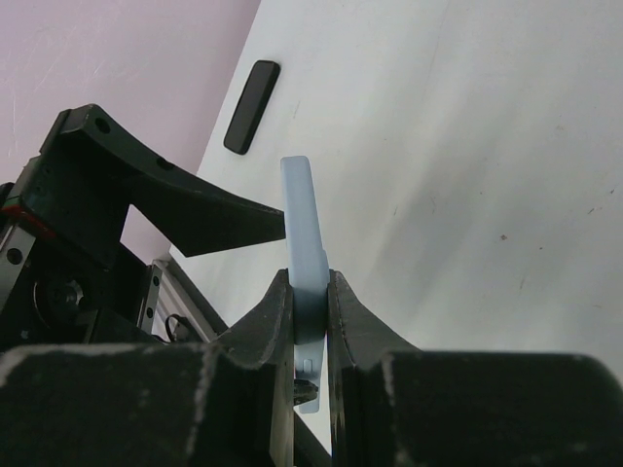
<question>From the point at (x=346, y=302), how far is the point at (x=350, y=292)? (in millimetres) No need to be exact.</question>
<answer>Approximately 11 millimetres.</answer>
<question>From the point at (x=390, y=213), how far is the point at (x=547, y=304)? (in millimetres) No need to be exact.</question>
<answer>Approximately 156 millimetres.</answer>
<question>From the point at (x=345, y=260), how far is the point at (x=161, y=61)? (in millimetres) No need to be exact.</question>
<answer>Approximately 530 millimetres.</answer>
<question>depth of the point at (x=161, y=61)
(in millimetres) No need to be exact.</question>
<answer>Depth: 671 millimetres.</answer>
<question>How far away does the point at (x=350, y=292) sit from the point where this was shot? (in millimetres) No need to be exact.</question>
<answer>About 118 millimetres from the camera.</answer>
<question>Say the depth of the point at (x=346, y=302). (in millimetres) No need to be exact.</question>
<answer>I'd say 107 millimetres.</answer>
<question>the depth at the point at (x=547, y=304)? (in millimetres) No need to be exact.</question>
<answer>The point at (x=547, y=304) sits about 252 millimetres away.</answer>
